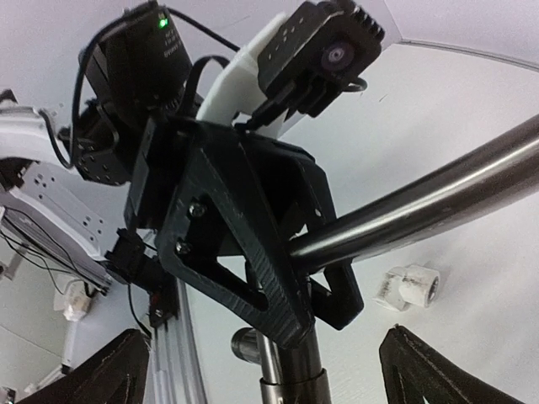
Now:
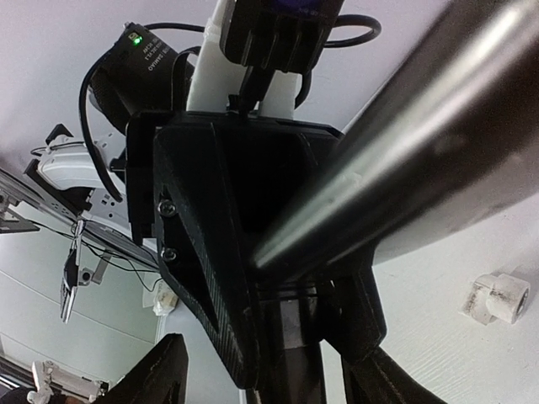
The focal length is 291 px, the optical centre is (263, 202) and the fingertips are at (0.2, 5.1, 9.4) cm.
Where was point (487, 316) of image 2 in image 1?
[401, 301]
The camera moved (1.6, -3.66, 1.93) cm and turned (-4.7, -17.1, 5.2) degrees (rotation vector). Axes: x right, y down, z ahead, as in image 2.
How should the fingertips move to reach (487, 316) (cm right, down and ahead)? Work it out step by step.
Match in image 1: (401, 301)
Lens distortion: too large to triangulate
Depth ≈ 18.6 cm
Right of the camera ≈ 19.3 cm
Down from the camera ≈ 9.8 cm
From the fingertips = (right, down, depth) − fingertips = (19.3, 9.8, 18.6) − (0.2, 5.1, 9.4) = (19.1, 4.7, 9.2) cm
Between the fingers? no
